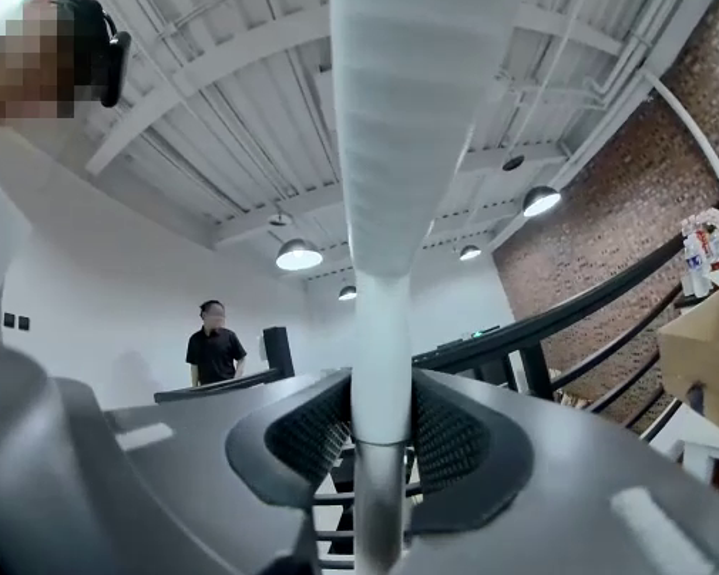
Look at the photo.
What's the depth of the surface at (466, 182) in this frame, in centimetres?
314.6
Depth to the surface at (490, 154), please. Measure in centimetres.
233.9
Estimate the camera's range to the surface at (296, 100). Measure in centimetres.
146.9
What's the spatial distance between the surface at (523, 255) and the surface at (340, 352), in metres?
5.199
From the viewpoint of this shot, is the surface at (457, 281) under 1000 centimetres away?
yes
